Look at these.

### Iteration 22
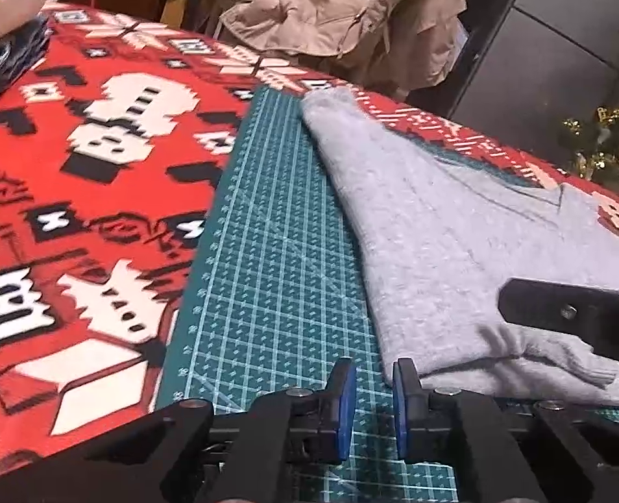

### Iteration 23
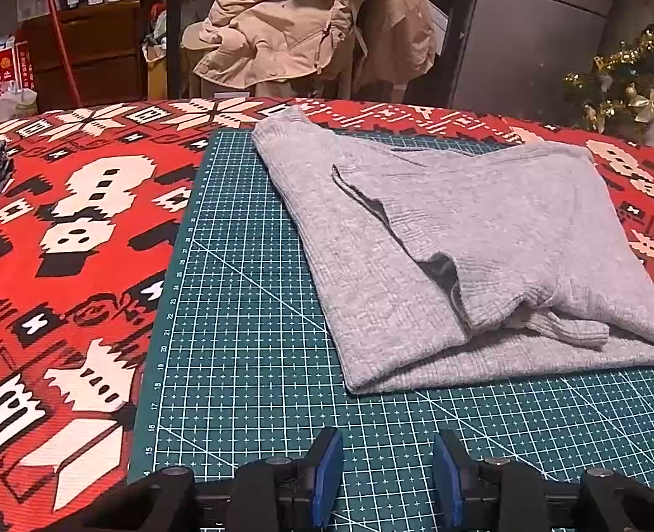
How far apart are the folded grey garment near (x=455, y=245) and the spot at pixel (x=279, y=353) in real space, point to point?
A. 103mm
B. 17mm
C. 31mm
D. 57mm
A. 103mm
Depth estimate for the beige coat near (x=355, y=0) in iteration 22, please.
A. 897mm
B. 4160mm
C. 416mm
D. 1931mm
A. 897mm
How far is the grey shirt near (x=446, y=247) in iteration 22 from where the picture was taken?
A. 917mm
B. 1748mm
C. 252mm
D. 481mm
C. 252mm
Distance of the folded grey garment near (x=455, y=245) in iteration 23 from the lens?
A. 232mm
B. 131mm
A. 232mm
